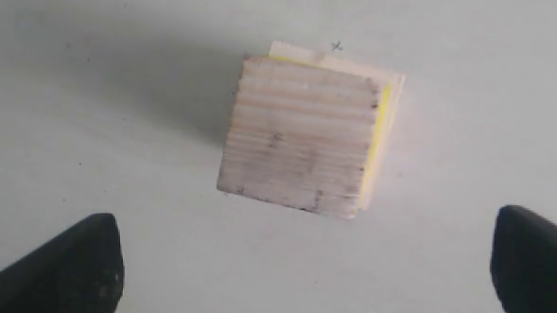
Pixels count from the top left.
Query: What's the horizontal offset of the tiny cube from the tool tip in this view (millimetres)?
Result: Right 4 mm.
Query: What is the vertical displacement of the tiny cube from the gripper axis in the gripper's frame (millimetres)?
Result: Up 17 mm.
Query: What is the forward (approach-axis) distance from the jaw tips to the tiny cube?
(a) 28 mm
(b) 88 mm
(c) 50 mm
Result: (c)
